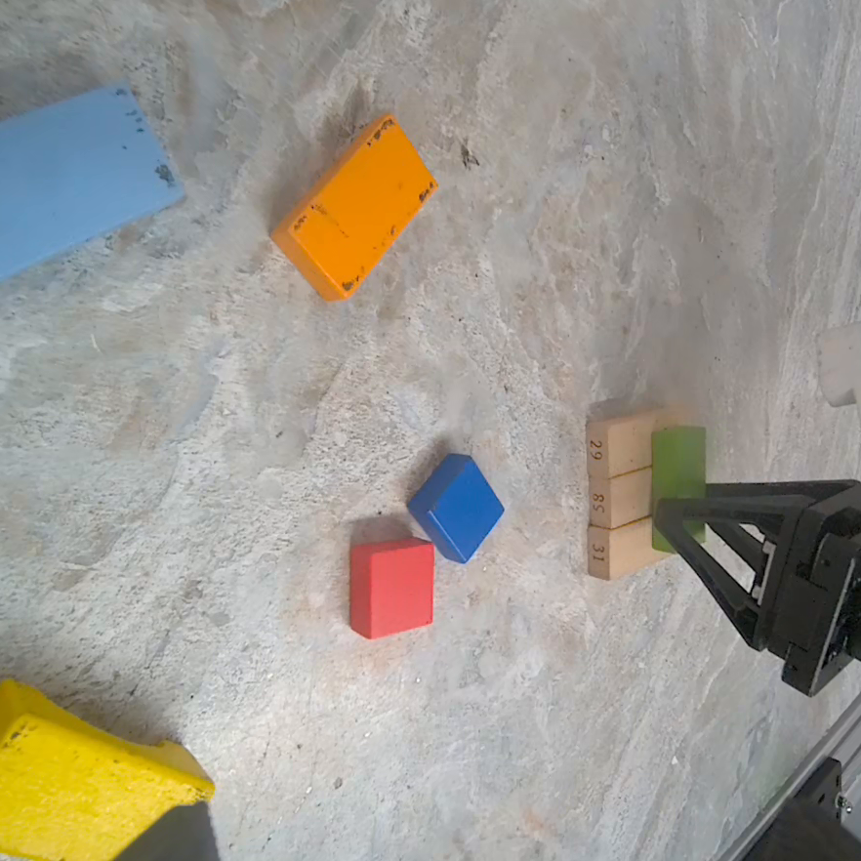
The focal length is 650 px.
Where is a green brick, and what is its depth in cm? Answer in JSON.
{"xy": [679, 445], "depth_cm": 34.1}
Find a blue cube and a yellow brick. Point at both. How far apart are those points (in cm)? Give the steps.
Blue cube: pixel (452, 507), depth ≈ 26.0 cm
Yellow brick: pixel (49, 792), depth ≈ 16.4 cm
Difference in the image plane ≈ 11.2 cm
Depth difference = 26.0 − 16.4 = 9.6 cm
Total distance = √(difference in the image plane² + depth difference²) = √(11.2² + 9.6²) = 14.8 cm
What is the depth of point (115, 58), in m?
0.184
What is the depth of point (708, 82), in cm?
37.9
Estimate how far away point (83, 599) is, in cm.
19.0
